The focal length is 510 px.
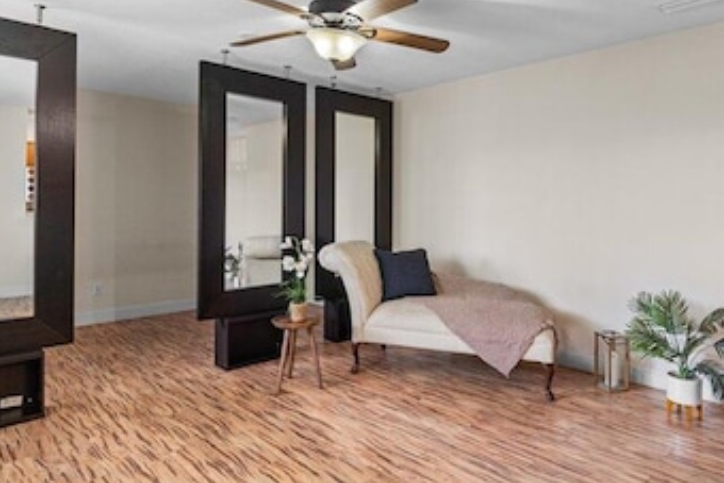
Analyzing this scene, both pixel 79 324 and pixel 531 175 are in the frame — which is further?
pixel 79 324

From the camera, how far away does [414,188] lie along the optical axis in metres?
5.53

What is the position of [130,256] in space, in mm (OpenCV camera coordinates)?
(-2671, 154, 6042)

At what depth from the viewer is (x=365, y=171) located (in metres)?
5.52

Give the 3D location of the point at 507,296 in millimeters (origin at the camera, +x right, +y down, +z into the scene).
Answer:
(1255, 460, 4395)

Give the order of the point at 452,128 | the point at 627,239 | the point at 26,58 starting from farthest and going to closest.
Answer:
1. the point at 452,128
2. the point at 627,239
3. the point at 26,58

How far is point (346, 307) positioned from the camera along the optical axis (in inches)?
202

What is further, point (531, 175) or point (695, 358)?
point (531, 175)

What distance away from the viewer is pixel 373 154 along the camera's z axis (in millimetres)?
5486

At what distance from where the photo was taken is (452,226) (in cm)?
517

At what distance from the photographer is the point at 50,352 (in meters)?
4.63

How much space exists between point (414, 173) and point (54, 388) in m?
3.73

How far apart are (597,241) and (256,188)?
2.85 m

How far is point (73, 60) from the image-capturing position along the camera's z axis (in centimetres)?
315

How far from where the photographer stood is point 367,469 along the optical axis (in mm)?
2628

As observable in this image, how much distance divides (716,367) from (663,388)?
0.44 metres

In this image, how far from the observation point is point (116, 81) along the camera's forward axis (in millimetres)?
5170

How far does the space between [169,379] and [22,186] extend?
1.72 m

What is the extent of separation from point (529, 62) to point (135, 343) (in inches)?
176

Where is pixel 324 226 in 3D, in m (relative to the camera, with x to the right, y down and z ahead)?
(-0.34, -0.16, 4.86)

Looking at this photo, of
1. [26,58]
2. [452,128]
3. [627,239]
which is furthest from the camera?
[452,128]

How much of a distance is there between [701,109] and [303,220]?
319cm

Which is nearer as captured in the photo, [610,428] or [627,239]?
[610,428]
